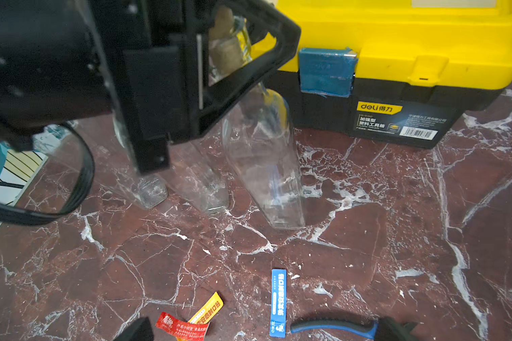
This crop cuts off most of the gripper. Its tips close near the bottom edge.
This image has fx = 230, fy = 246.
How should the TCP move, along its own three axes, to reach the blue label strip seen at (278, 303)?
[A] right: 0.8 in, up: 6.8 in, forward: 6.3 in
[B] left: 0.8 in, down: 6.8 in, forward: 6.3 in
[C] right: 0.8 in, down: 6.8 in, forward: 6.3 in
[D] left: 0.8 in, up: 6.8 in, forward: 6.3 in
[C]
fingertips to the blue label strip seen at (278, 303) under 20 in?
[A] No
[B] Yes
[B]
